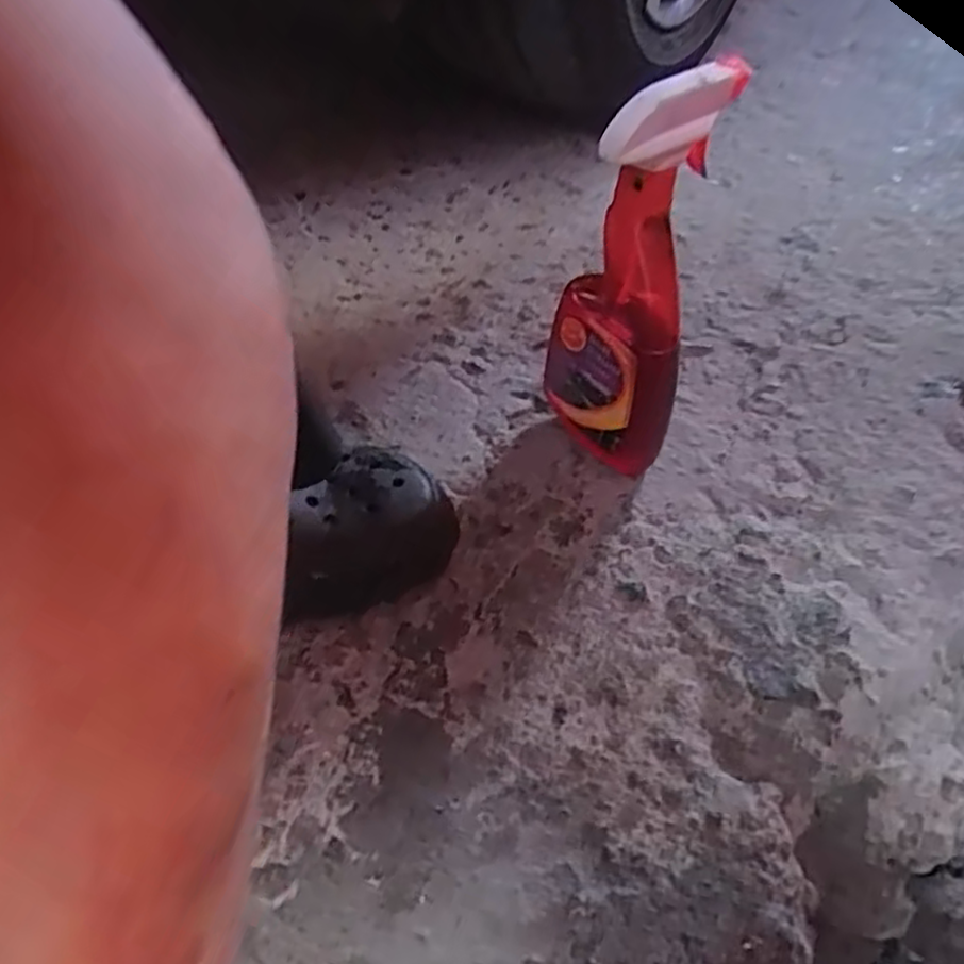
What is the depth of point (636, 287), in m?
0.44
